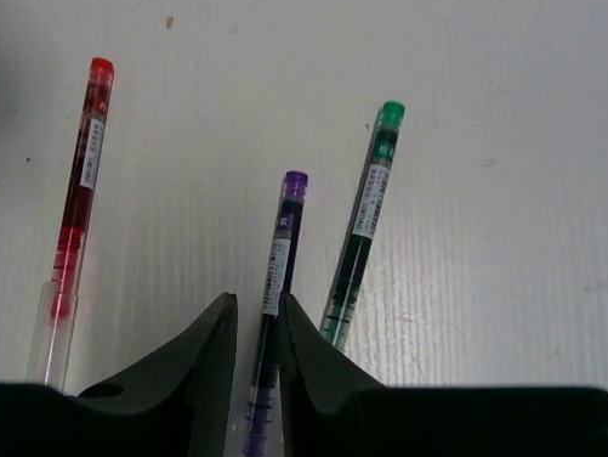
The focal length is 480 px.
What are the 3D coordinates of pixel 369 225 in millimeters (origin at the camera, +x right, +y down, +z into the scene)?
(25, -1, 188)

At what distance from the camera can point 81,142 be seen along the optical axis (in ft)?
0.640

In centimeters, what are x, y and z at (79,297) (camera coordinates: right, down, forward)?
(-9.2, 2.8, 18.8)

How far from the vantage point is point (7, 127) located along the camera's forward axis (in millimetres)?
204

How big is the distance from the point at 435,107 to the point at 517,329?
0.097 metres

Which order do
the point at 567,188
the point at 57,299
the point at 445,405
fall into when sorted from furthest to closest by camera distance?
1. the point at 567,188
2. the point at 57,299
3. the point at 445,405

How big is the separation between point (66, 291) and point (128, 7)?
132 mm

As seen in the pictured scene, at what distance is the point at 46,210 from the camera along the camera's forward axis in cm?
19.6

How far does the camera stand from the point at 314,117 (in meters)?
0.207

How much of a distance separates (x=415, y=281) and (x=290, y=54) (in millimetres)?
112

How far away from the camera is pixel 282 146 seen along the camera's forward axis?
204 mm

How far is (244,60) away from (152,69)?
0.136 feet

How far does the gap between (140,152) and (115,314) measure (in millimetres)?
69

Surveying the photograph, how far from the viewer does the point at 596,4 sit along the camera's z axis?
22.0 centimetres

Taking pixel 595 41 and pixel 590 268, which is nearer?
pixel 590 268

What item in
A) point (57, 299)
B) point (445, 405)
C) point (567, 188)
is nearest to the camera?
point (445, 405)

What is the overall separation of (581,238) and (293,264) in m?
0.117

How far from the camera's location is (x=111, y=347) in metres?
0.184

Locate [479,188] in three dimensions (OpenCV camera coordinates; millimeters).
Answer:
(72, -16, 201)

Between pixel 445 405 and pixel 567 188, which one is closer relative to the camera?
pixel 445 405

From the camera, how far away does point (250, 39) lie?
0.215 meters

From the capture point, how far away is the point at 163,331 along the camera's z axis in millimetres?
186
